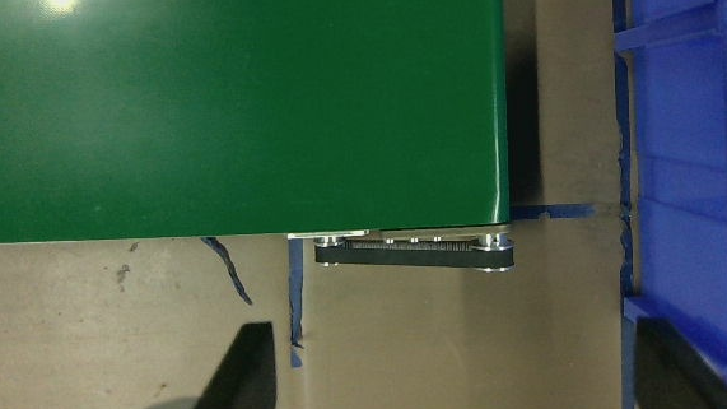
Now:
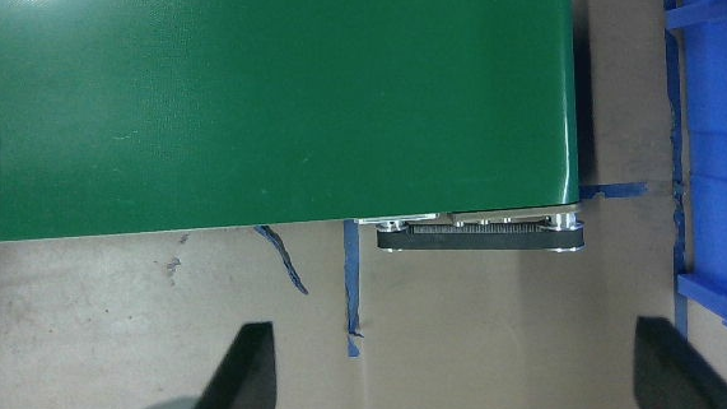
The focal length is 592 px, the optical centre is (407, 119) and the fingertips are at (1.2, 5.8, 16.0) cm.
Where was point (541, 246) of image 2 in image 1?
[473, 265]
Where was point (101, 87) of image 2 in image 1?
[69, 102]
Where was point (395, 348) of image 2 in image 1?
[337, 360]
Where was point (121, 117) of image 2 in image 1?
[87, 131]
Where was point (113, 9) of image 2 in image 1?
[77, 28]
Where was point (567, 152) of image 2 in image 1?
[497, 173]
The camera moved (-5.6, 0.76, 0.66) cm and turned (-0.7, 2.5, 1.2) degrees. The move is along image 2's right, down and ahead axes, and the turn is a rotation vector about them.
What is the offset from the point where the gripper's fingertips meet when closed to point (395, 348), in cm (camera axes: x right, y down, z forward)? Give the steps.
Match in image 1: (337, 360)
Lens distortion: small
Without the rotation = (337, 360) rotated by (0.7, -2.5, -1.2) degrees = (316, 355)
Parallax in x = 316 - 395 = -79 px
Pixels from centre = 316 - 407 = -91 px
Depth = (focal length * move right - pixels from centre * move ahead) / parallax = (592 * (-5.6) - (-91) * 0.66) / (-79) = (-3315.2 - (-60.06)) / (-79) = -3255.14 / (-79) = 41.2 cm
Right of the camera = (x - centre x) * depth / focal length = (395 - 407) * 41.2 / 592 = -0.8 cm
Down from the camera = (y - centre y) * depth / focal length = (348 - 119) * 41.2 / 592 = 15.9 cm
From the fingertips = (right, down, depth) - fingertips = (-0.8, 15.9, 41.2) - (1.2, 5.8, 16.0) = (-2.0, 10.1, 25.2) cm
Is that point where the fingertips would close? no
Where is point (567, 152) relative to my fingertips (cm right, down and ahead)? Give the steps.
Match in image 1: (497, 173)
Lens distortion: small
Without the rotation = (497, 173) rotated by (0.7, -2.5, -1.2) degrees = (472, 164)
Parallax in x = 472 - 567 = -95 px
Pixels from centre = 472 - 407 = 65 px
Depth = (focal length * move right - pixels from centre * move ahead) / parallax = (592 * (-5.6) - 65 * 0.66) / (-95) = (-3315.2 - 42.9) / (-95) = -3358.1 / (-95) = 35.3 cm
Right of the camera = (x - centre x) * depth / focal length = (567 - 407) * 35.3 / 592 = 9.5 cm
Down from the camera = (y - centre y) * depth / focal length = (152 - 119) * 35.3 / 592 = 2.0 cm
From the fingertips = (right, down, depth) - fingertips = (9.5, 2.0, 35.3) - (1.2, 5.8, 16.0) = (8.3, -3.8, 19.3) cm
Is that point where the fingertips would close? no
